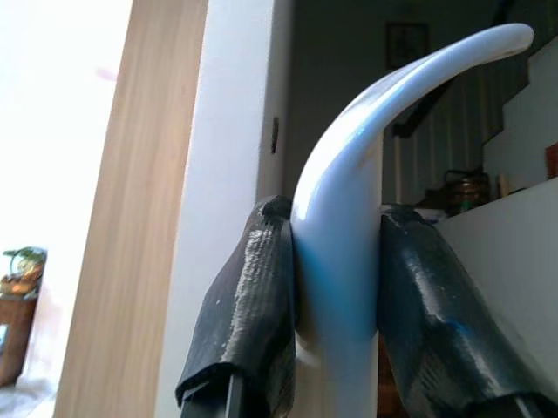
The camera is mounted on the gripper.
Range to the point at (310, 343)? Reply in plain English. The point at (310, 343) sits about 80 millimetres away.
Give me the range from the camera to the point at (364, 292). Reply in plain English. Its depth is about 78 millimetres.
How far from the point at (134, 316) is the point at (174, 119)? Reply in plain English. Close to 647 millimetres.
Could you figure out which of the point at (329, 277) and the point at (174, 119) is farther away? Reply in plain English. The point at (174, 119) is further away.
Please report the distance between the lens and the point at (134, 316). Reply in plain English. The camera is 1062 millimetres from the point at (134, 316).
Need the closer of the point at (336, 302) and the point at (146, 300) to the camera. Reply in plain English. The point at (336, 302) is the nearer one.
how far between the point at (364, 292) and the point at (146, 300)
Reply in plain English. The distance is about 1121 millimetres.
